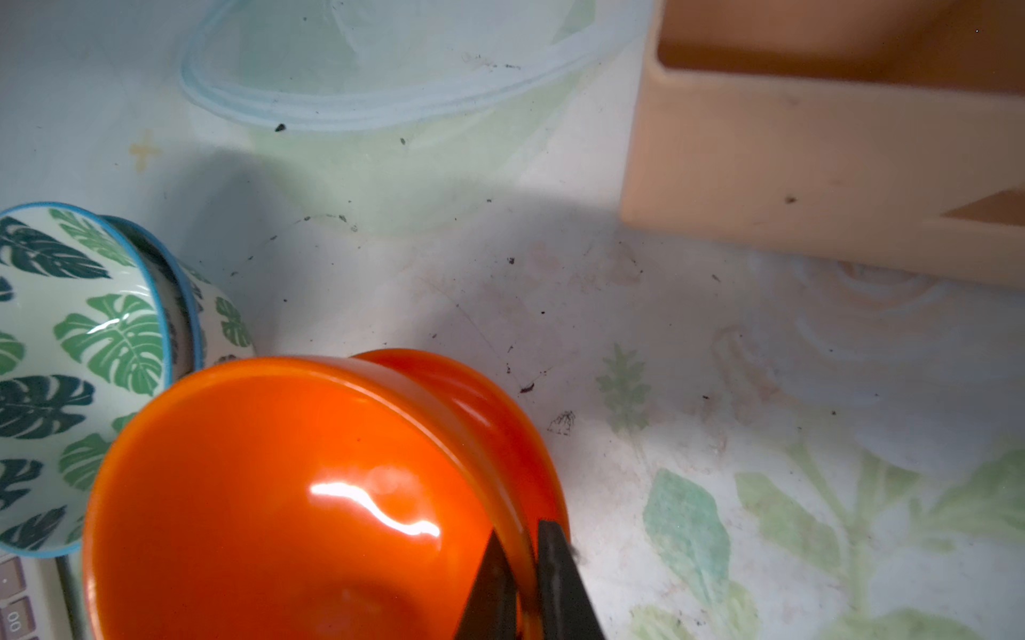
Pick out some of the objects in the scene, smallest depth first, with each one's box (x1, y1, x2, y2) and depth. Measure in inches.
leaf patterned bowl: [103, 216, 203, 381]; 5.4 in
leaf patterned bowl: [179, 261, 255, 368]; 6.0 in
clear plastic lid: [181, 0, 650, 131]; 7.7 in

